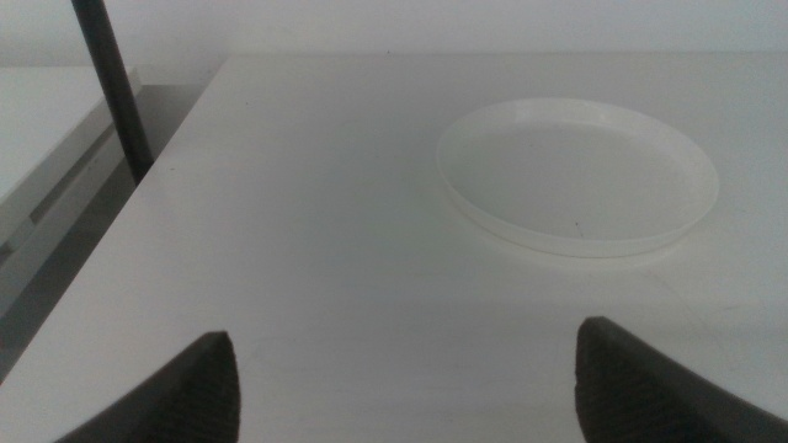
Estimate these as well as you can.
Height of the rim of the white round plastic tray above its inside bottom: 0.013 m
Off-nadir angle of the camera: 52 degrees
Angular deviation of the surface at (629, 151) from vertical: 88 degrees
